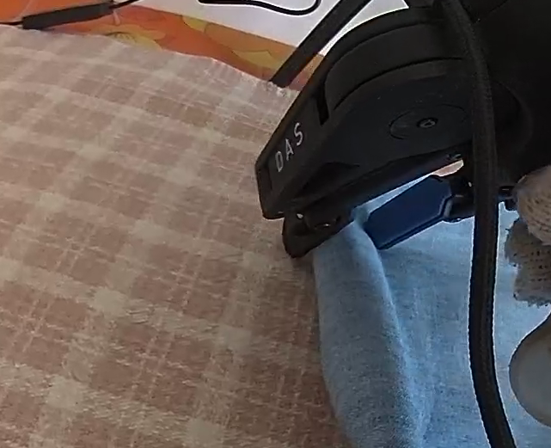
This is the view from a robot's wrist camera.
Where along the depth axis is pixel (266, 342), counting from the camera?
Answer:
19.8cm
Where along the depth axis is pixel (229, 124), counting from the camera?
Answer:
30.5cm
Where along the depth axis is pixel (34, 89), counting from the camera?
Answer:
29.3cm
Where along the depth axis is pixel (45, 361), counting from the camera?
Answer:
17.1cm
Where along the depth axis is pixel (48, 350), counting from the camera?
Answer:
17.5cm
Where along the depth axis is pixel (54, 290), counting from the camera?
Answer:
19.5cm
